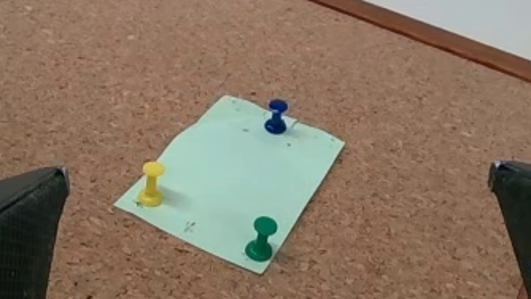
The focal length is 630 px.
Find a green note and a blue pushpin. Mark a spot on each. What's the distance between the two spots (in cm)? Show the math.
Green note: pixel (234, 175), depth ≈ 20.9 cm
Blue pushpin: pixel (277, 124), depth ≈ 23.2 cm
Gap across the image ≈ 2.4 cm
Depth gap = 23.2 - 20.9 = 2.3 cm
Distance = √(gap across the image² + depth gap²) = √(2.4² + 2.3²) = 3.3 cm
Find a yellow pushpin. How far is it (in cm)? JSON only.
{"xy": [153, 169], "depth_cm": 19.3}
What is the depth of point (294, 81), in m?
0.263
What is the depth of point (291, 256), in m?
0.183
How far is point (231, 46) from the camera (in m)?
0.282
